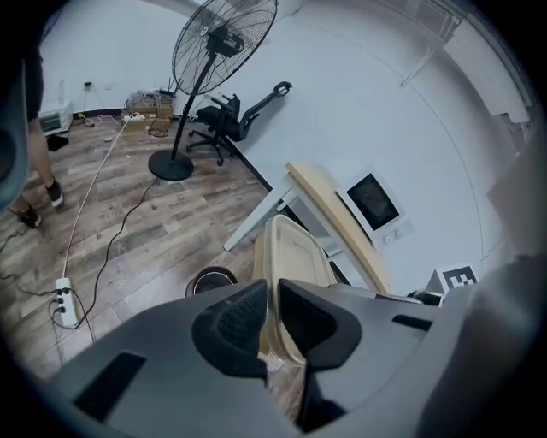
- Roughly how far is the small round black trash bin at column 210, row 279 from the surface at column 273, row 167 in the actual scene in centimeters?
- approx. 159.7 centimetres
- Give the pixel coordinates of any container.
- column 291, row 257
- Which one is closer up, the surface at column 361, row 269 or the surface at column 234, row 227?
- the surface at column 361, row 269
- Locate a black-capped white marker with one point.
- not visible
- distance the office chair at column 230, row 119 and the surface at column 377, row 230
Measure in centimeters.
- approx. 176.3 centimetres
